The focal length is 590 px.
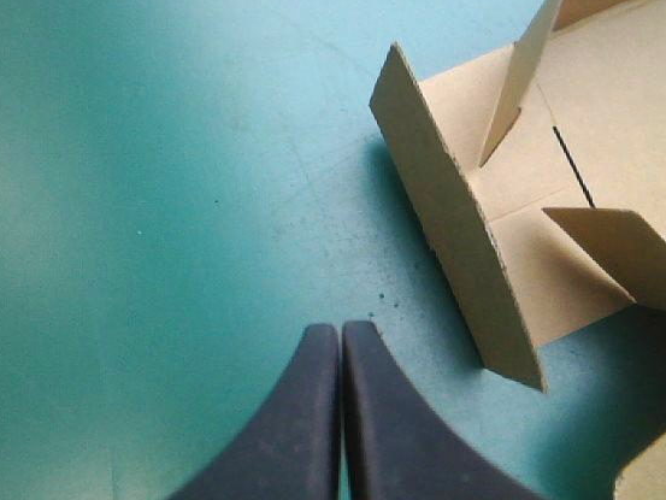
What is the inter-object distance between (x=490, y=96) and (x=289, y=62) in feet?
0.473

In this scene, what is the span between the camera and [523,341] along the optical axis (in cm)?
29.3

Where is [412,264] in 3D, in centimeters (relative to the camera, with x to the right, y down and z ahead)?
(5.1, 0.9, 38.4)

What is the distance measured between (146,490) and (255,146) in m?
0.222

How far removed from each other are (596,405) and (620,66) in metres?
0.221

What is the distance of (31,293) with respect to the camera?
1.262ft

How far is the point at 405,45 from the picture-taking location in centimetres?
42.5

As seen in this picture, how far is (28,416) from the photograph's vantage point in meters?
0.366

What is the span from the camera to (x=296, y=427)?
0.081m

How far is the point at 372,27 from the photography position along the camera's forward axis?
1.409 feet

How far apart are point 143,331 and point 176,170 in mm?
109

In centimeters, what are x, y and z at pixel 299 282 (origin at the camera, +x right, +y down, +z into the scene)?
(-2.2, 2.1, 38.3)

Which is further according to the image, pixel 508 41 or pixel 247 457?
pixel 508 41

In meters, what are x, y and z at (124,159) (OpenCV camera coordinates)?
(-0.143, -0.062, 0.407)

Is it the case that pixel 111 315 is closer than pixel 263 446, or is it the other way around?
pixel 263 446

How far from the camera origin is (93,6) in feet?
1.439

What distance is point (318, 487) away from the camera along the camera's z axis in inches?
2.65

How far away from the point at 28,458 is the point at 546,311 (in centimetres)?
32.0

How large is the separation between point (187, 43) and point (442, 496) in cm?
42.2

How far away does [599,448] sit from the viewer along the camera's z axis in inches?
13.95
